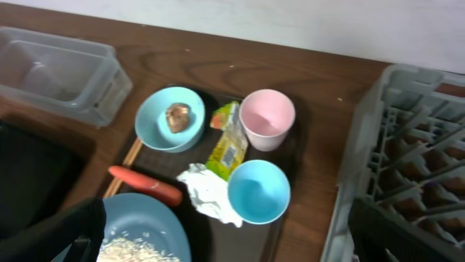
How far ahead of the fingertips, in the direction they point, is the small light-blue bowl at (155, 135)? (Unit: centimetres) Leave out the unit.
30

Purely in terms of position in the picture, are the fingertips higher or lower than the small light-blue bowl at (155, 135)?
lower

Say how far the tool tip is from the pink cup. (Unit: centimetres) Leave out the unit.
29

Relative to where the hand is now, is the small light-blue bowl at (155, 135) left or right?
left

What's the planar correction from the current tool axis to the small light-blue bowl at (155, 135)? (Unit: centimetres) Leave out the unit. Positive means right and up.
-13, -11

